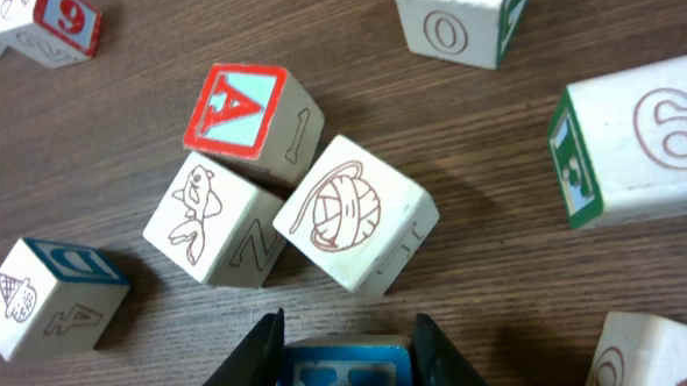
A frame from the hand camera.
**Question:** Camera distance of point (424,361)? No need to be exact. Say it as you would aloud.
**Answer:** eight centimetres

**Question:** From where the camera stands, is point (550,127) or point (19,77) closer?
**Answer:** point (550,127)

**Question:** Which is closer to where the photo was taken from, point (40,191) or point (313,12)?
**Answer:** point (313,12)

**Question:** How far into the scene is point (441,126), counting from the camera? No need to be exact. Say it as you would aloud.
**Answer:** twelve centimetres

